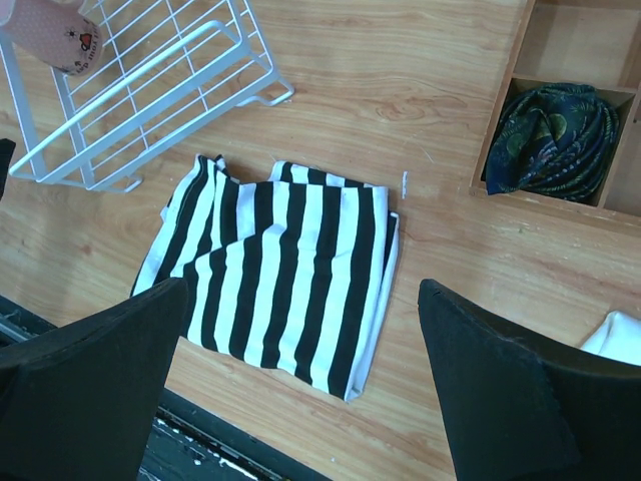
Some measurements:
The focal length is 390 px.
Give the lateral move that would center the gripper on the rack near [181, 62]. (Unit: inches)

Left by 6.3 inches

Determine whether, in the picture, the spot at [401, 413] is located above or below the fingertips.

Below

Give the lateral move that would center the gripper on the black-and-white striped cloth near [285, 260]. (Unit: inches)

Left by 1.0 inches

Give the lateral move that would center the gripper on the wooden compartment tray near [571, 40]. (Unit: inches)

Right by 8.5 inches

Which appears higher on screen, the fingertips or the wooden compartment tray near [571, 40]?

The wooden compartment tray near [571, 40]

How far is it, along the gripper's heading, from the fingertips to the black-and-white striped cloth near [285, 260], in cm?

15.7 centimeters

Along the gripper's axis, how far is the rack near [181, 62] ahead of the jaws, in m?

0.385 meters

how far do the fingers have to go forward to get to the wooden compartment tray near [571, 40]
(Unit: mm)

250 millimeters

